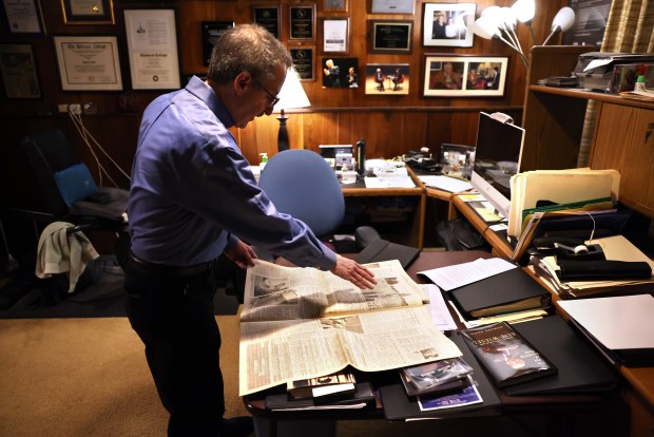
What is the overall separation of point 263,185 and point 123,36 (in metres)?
1.69

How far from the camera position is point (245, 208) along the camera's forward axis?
4.27 ft

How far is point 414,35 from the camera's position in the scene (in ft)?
10.8

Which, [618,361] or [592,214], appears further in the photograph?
[592,214]

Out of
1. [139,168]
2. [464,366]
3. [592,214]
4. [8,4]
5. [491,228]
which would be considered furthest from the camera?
[8,4]

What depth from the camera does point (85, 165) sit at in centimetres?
335

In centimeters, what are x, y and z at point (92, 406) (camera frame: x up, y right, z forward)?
(-85, -107, 221)

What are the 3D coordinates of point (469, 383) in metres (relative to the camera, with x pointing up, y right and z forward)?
(-0.39, 0.33, 1.14)

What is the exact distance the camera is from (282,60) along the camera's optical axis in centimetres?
143

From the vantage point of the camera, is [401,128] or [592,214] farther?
[401,128]

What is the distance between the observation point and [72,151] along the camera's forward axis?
314 cm

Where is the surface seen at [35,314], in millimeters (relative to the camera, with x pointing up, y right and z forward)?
(-579, -1770, 2953)

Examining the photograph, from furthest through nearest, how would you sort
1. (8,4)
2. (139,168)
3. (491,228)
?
1. (8,4)
2. (491,228)
3. (139,168)

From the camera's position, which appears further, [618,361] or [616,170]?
[616,170]

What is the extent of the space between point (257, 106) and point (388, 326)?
0.76 meters

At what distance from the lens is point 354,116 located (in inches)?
136

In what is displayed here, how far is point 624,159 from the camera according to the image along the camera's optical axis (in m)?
1.79

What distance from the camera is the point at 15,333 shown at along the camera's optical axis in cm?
276

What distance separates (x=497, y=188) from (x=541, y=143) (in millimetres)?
385

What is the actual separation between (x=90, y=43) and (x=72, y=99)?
1.33 ft

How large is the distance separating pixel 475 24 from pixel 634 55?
56.4 inches

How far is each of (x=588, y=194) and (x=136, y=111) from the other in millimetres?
2858

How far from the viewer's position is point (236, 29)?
1449mm
